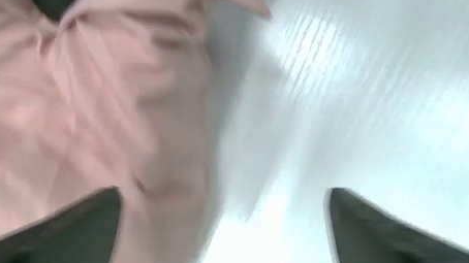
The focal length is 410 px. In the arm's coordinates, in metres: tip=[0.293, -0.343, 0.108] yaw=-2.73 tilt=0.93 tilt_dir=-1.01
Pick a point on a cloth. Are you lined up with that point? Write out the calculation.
Cloth: at (33, 113)
Spot straight below the gripper: (263, 181)
Gap right in the picture: about -0.104 m
Gap up in the picture: about 0.037 m
Picture right, in the arm's axes = (cos(yaw), sin(yaw)) = (cos(-2.73), sin(-2.73)) = (-0.916, -0.400)
Picture up, in the arm's axes = (-sin(yaw), cos(yaw)) = (0.400, -0.916)
Move = gap right * picture right + gap up * picture up = -0.104 * (-0.916, -0.400) + 0.037 * (0.400, -0.916) = (0.110, 0.008) m
New position = tip + move = (0.293, -0.343) + (0.110, 0.008) = (0.403, -0.335) m
Length of the move = sqrt(0.110^2 + 0.008^2) = 0.110 m
Lined up (within 0.02 m)? 0.110 >= 0.02, so no
